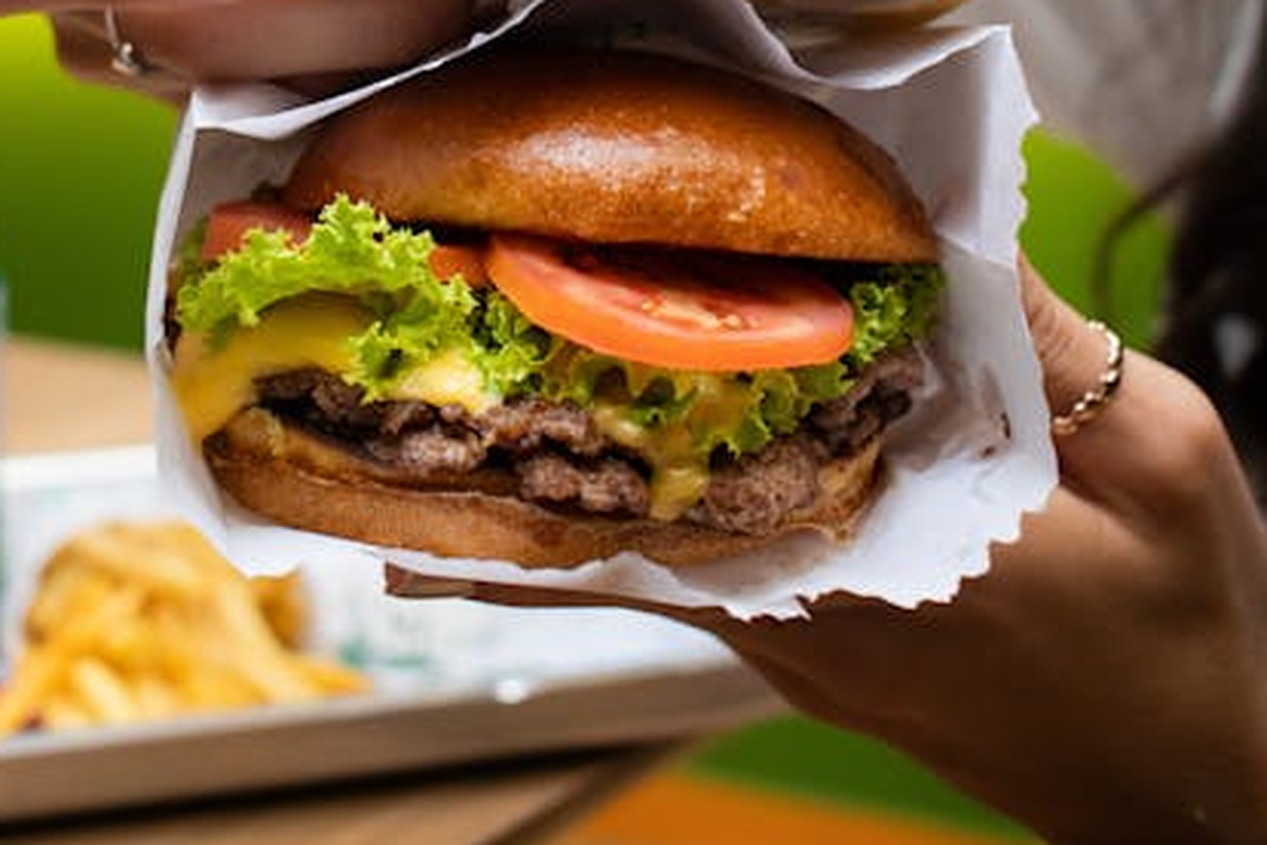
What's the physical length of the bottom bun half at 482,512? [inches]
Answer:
Roughly 3.6in.
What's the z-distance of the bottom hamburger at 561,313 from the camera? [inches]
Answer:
Roughly 20.7in.
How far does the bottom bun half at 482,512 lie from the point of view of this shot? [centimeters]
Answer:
Roughly 53.0cm.
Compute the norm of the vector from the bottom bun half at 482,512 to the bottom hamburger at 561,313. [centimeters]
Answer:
Roughly 3.1cm.
